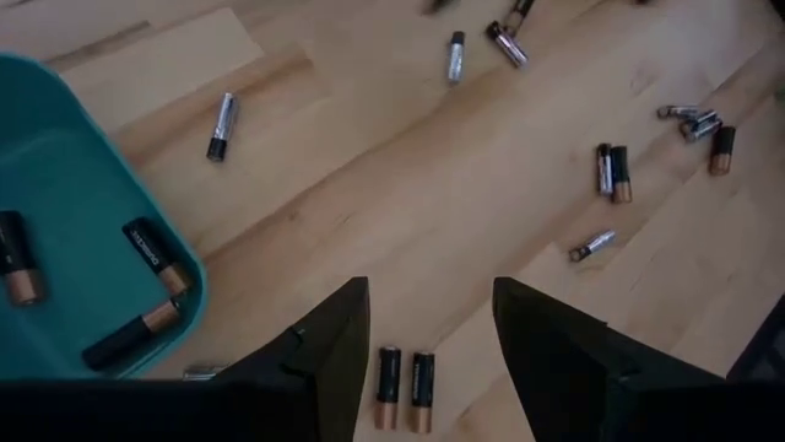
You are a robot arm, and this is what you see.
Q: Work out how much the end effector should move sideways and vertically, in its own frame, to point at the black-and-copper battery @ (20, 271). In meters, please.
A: You'd move 0.203 meters left and 0.036 meters down.
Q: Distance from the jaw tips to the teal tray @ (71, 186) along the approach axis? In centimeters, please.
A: 12.0 centimeters in the pointing direction.
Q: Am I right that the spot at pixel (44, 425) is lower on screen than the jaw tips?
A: Yes.
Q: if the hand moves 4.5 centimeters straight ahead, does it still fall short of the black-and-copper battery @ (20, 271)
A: yes
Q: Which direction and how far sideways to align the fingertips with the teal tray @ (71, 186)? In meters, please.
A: 0.194 meters left, roughly.
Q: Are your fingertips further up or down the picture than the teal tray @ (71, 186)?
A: The fingertips are further down in the picture.
